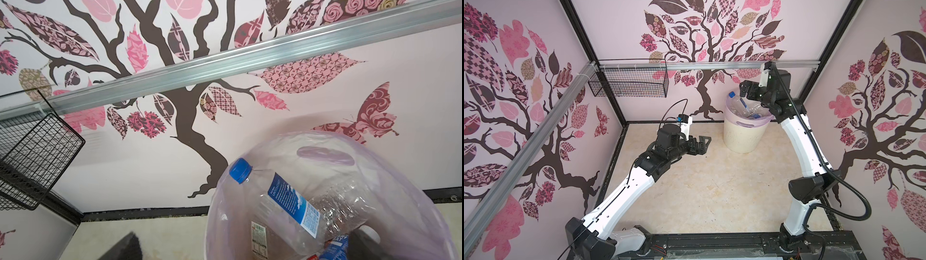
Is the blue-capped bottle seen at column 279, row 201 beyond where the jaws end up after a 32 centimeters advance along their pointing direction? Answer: No.
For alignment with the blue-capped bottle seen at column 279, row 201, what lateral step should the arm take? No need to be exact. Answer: 5 centimeters to the right.
